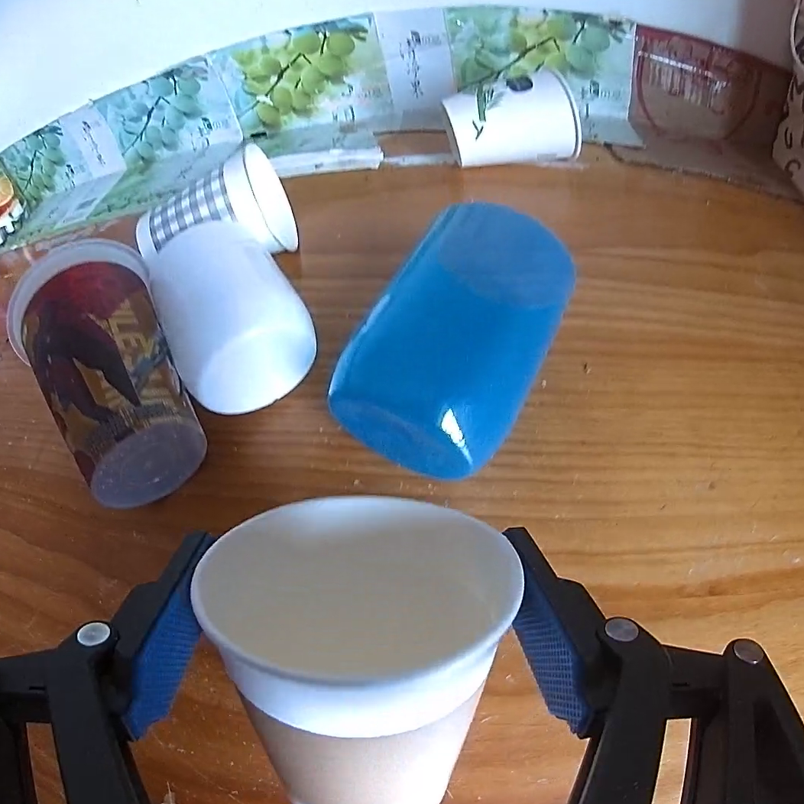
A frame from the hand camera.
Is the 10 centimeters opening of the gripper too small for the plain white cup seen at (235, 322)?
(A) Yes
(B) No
B
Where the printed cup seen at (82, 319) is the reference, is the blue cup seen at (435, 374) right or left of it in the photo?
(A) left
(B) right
B
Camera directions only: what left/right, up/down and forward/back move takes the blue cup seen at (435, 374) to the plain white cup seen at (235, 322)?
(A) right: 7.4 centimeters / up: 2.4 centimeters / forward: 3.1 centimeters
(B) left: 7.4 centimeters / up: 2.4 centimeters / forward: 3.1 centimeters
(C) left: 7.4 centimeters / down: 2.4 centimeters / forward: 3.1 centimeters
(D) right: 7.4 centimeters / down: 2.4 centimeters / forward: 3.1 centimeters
B
